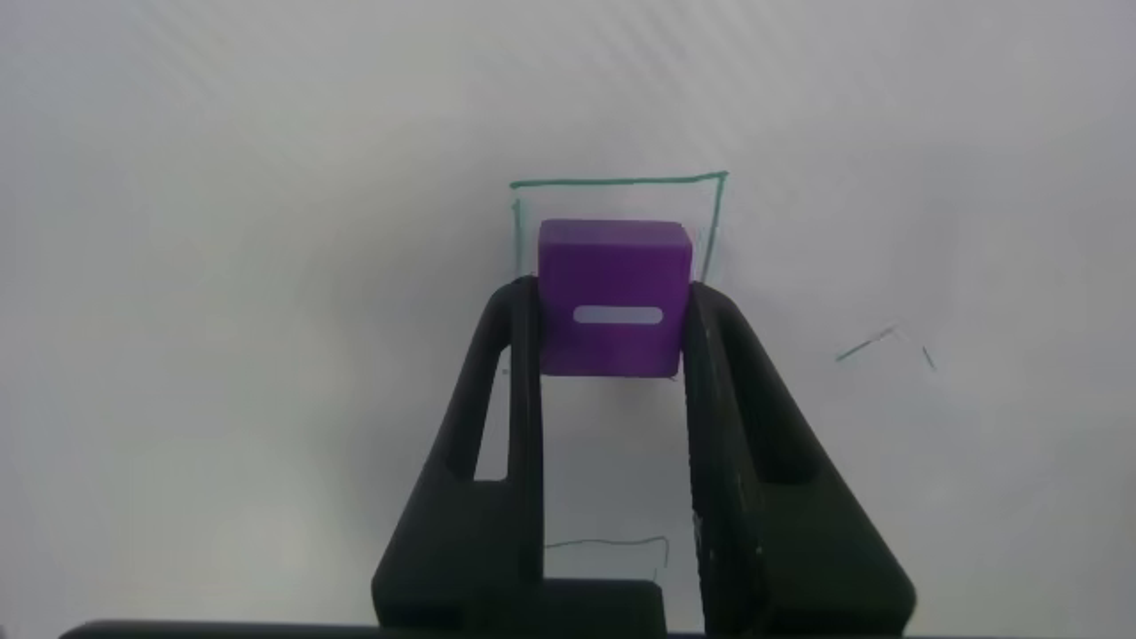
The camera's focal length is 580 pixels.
- I'd like to know the width of the purple block. (in millimeters)
- 28 mm
- How far away does the purple block sit from the point where this was shot (millimeters)?
- 111 mm
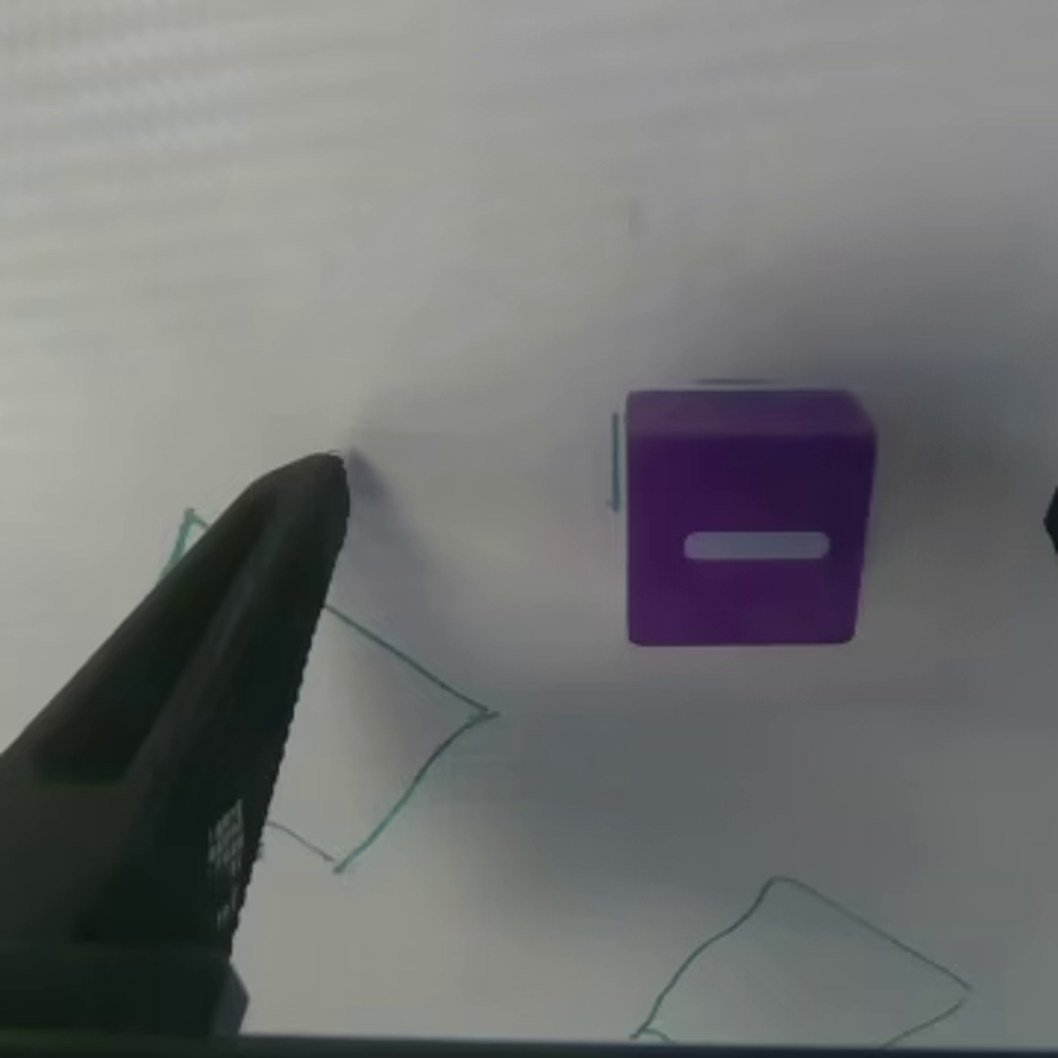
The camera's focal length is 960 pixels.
- How far away does the purple block sit from the point where this was shot (millimeters)?
- 111 mm
